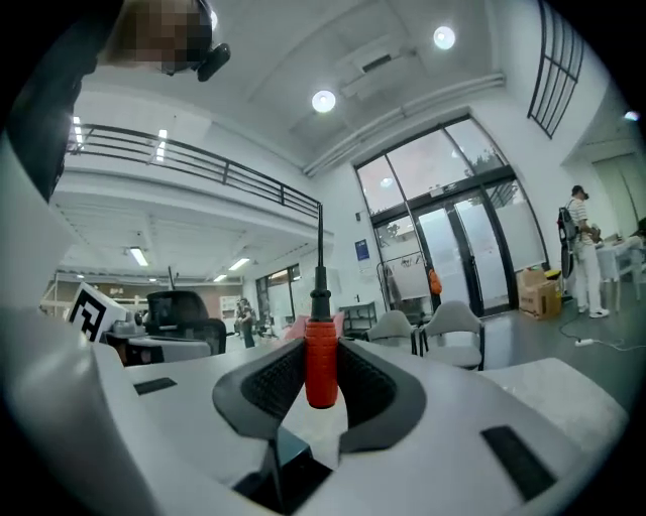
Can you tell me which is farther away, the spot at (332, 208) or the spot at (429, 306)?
the spot at (332, 208)
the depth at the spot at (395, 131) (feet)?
Roughly 9.6 feet from the viewpoint.
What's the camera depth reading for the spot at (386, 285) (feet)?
Roughly 10.3 feet from the viewpoint.
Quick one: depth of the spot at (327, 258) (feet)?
It's about 13.3 feet away.
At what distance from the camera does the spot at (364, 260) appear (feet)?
Maybe 11.2 feet.
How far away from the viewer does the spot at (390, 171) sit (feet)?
I'd say 11.1 feet.
